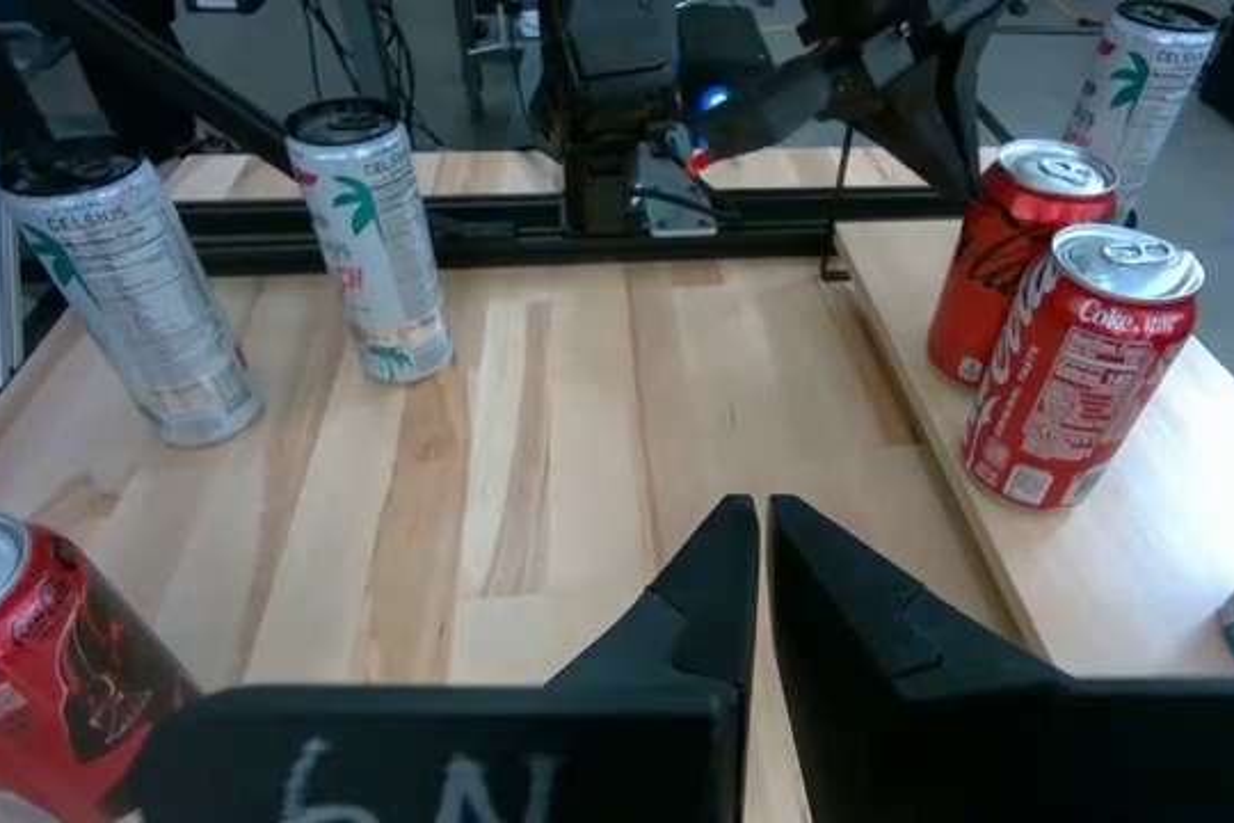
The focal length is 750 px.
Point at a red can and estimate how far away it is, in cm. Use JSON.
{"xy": [1102, 318], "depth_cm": 27.6}
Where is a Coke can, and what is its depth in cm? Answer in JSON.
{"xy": [81, 677], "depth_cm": 23.4}
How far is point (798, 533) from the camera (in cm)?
8.9
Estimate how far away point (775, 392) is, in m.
0.471
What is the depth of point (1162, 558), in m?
0.337
